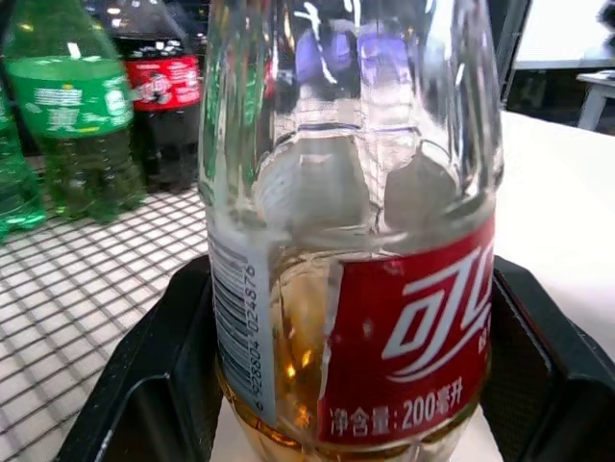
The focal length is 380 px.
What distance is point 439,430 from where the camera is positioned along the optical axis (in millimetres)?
63

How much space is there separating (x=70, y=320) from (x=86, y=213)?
0.105m

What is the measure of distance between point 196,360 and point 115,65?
228 millimetres

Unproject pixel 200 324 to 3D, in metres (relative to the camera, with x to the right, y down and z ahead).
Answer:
(-0.019, 0.016, 0.066)

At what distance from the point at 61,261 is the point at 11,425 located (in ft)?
0.365

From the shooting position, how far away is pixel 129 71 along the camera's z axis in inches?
9.91

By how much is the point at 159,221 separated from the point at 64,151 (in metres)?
0.073

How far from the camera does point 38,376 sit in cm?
15.5

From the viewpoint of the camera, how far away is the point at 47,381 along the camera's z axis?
0.153 metres

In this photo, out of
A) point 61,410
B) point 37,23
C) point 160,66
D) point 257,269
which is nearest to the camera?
point 257,269

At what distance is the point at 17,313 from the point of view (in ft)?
0.610

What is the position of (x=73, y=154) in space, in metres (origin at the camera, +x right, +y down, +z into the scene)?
(-0.145, -0.047, 0.231)

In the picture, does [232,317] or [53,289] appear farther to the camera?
[53,289]

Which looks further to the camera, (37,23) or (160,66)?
(160,66)

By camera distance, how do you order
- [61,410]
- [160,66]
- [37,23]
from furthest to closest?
[160,66] > [37,23] > [61,410]

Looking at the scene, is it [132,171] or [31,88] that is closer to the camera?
[31,88]

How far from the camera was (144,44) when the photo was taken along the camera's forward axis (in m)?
0.254

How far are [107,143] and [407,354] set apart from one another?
0.797 feet

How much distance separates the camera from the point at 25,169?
0.233 meters

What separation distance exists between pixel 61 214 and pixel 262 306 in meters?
0.261

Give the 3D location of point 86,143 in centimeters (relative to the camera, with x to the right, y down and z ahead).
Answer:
(-13.7, -5.3, 23.0)

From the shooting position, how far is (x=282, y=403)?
6.1 cm

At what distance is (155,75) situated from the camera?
25.7 cm
